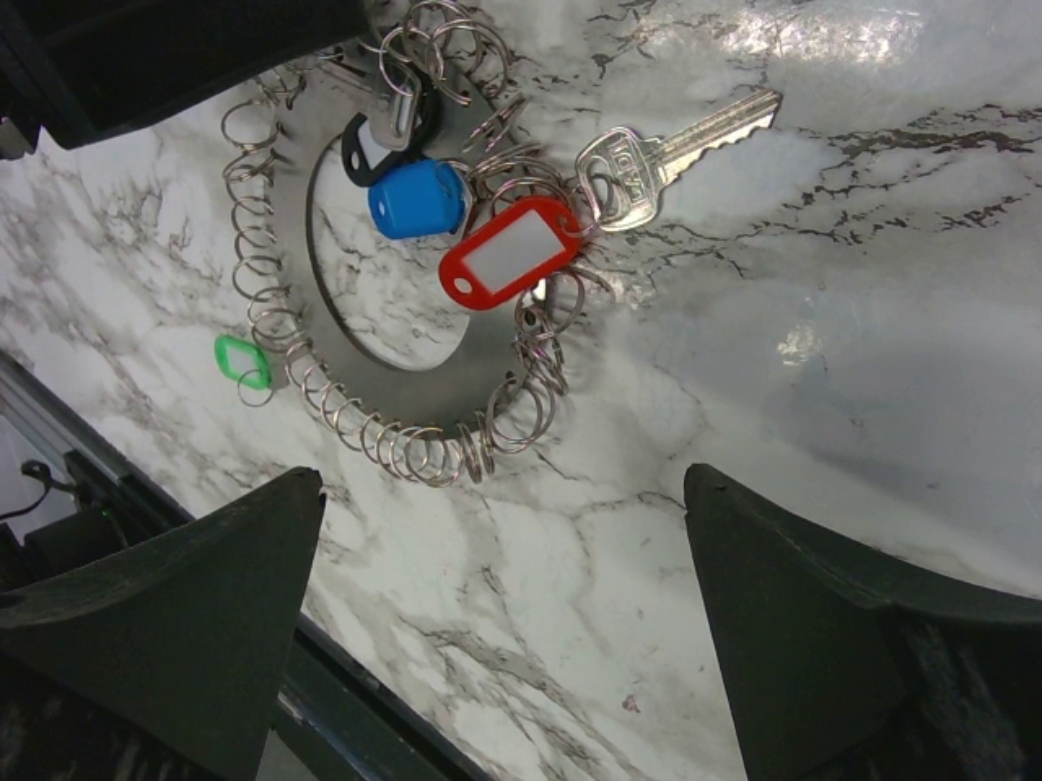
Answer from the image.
closer one (the blue tag located at (417, 202), the silver key located at (639, 166)): The silver key.
estimated depth of the green tag located at (245, 365): 31.6 cm.
object width the red tag located at (523, 244): 2.2 cm.
